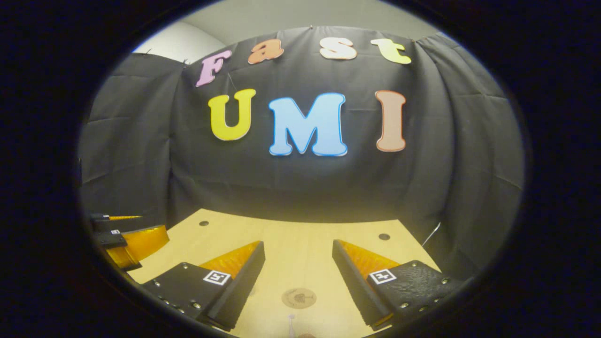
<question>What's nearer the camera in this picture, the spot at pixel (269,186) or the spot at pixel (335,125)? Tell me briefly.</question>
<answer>The spot at pixel (335,125), I think.</answer>
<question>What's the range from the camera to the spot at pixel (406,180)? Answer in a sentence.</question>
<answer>The spot at pixel (406,180) sits about 594 mm away.</answer>
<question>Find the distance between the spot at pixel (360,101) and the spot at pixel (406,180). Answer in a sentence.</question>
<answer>I get 452 mm.</answer>
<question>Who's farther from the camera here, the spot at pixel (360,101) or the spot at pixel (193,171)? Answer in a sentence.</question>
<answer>The farther one is the spot at pixel (193,171).</answer>
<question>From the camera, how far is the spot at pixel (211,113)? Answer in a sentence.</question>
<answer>The spot at pixel (211,113) sits about 725 mm away.</answer>
